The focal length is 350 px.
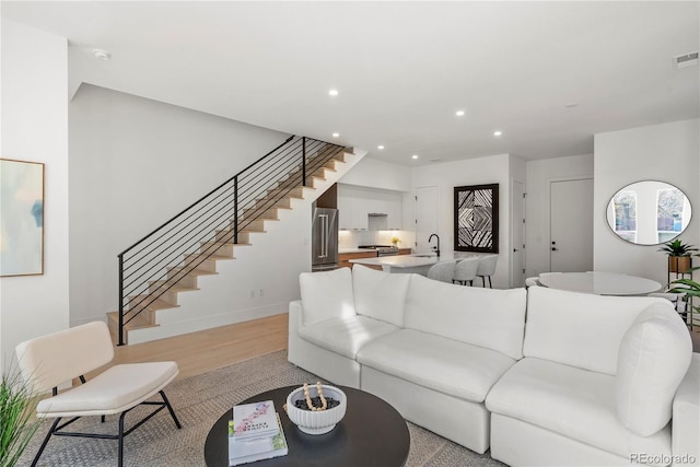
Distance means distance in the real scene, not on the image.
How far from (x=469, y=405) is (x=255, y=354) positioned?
2.38 meters

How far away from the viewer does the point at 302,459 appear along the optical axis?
54.7 inches

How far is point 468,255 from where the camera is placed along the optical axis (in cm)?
735

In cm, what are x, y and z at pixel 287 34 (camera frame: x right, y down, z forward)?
(-48, -153, 266)

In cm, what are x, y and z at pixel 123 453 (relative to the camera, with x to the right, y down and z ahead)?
(-127, 123, 193)

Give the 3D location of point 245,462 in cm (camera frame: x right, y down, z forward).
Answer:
(-42, 91, 138)

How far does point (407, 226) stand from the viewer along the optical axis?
8.61 metres

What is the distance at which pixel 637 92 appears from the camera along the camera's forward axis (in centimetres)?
378

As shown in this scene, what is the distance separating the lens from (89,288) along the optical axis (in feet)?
14.7

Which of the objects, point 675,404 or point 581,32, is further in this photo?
point 581,32

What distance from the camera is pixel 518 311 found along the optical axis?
2.37 meters

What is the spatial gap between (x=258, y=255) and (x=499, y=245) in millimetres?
4686

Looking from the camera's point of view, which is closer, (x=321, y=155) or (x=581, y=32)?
(x=581, y=32)

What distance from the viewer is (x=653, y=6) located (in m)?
2.31

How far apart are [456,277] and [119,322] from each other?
4560 mm

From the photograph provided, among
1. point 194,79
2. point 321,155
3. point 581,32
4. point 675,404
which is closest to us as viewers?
point 675,404

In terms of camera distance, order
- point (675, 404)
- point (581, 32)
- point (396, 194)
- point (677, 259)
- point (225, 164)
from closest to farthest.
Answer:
point (675, 404)
point (581, 32)
point (677, 259)
point (225, 164)
point (396, 194)

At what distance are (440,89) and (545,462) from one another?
3330mm

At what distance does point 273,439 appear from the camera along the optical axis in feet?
4.88

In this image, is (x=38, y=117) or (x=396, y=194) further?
(x=396, y=194)

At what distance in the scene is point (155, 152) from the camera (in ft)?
16.5

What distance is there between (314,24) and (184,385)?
3.06 m

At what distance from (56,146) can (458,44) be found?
3.34 metres
